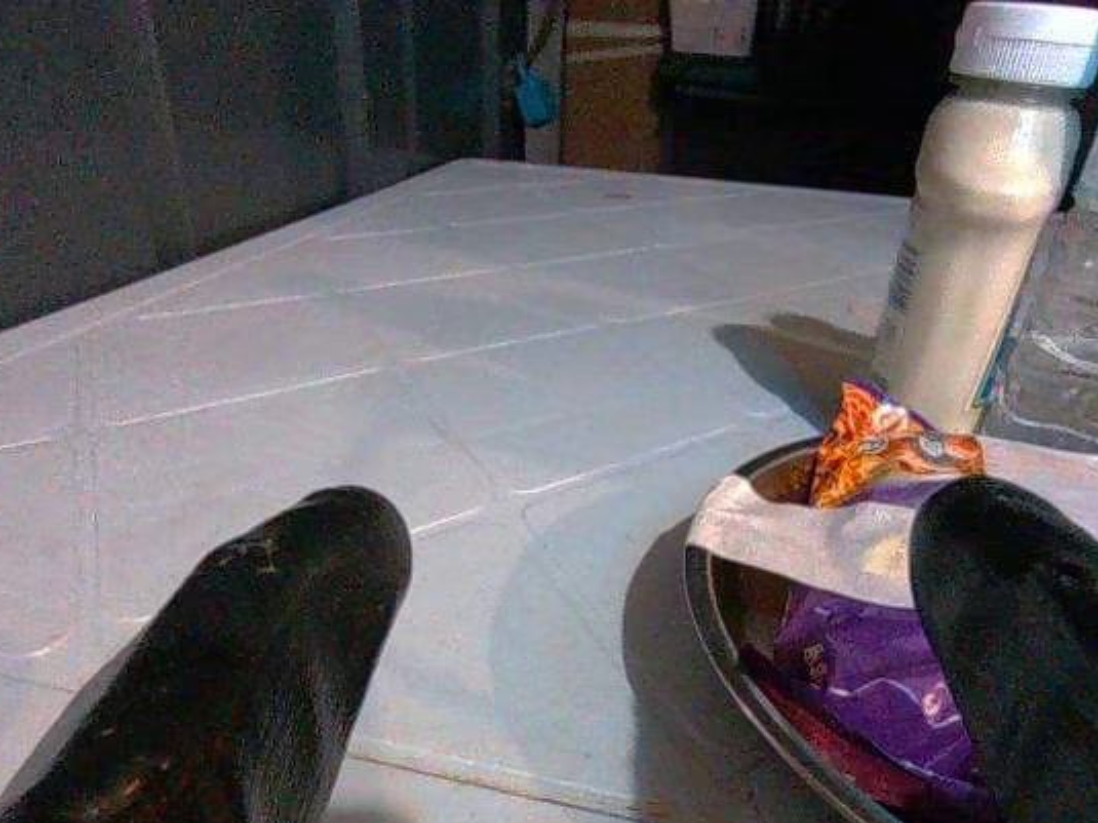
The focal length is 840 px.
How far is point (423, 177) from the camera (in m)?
0.720
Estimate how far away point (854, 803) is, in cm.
13.1
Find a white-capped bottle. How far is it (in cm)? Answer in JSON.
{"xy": [1000, 138], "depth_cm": 23.6}
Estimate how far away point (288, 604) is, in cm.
7.1
